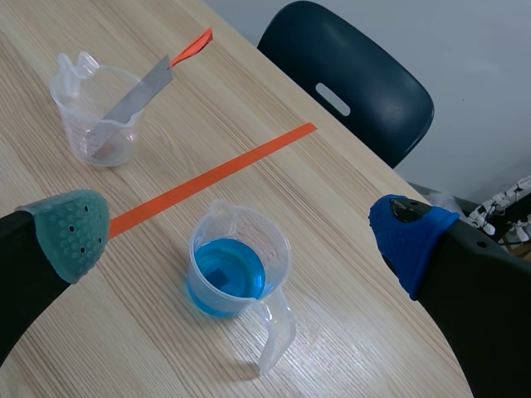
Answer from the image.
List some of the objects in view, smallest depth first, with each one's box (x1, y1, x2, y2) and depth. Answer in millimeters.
1. clear plastic measuring cup: [187, 200, 295, 375], 319 mm
2. clear plastic measuring cup: [50, 52, 144, 167], 367 mm
3. orange tape strip: [108, 123, 316, 240], 374 mm
4. dark blue plastic chair: [258, 1, 434, 167], 684 mm

